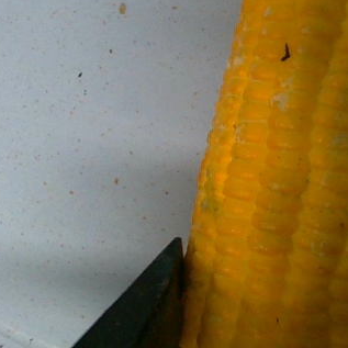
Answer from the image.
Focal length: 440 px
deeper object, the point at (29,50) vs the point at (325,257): The point at (29,50).
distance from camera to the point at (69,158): 0.136 m.
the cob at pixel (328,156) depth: 0.075 m.
